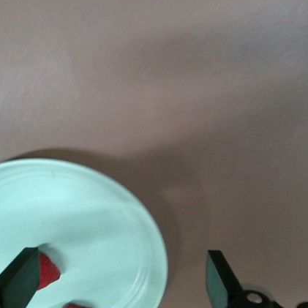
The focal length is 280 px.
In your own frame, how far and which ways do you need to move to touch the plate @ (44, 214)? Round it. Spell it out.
seven centimetres left, one centimetre up, eight centimetres forward
